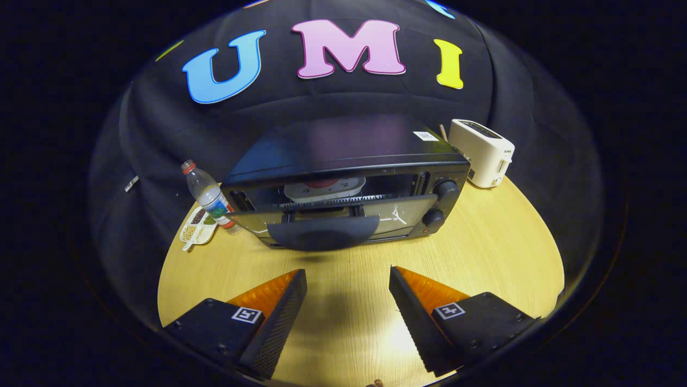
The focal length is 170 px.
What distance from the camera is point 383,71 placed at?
1.478 feet

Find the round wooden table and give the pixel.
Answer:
(484, 254)

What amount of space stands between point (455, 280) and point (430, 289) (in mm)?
176

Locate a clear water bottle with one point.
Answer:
(208, 196)

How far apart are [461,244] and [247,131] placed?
74.6cm

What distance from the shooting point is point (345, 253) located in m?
0.277

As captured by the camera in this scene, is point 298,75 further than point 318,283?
Yes

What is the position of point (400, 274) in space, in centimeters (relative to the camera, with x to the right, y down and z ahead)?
(4.6, 7.5, 12.2)

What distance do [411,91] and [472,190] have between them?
46.9 centimetres

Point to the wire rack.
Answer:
[331, 202]

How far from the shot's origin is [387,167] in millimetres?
169

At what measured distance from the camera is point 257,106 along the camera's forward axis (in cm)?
48.7

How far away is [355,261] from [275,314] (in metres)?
0.207

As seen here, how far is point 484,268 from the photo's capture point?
19.8cm

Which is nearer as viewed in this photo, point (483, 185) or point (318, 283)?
point (318, 283)

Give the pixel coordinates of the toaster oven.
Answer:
[343, 183]

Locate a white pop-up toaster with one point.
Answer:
[484, 153]

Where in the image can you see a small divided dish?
(197, 229)

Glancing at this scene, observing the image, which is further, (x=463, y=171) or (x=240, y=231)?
(x=240, y=231)

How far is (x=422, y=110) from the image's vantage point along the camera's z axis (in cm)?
57.6

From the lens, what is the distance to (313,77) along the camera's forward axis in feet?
1.461

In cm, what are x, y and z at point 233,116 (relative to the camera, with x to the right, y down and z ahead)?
(-40.9, -32.7, 48.5)

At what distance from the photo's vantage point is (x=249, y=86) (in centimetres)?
41.9
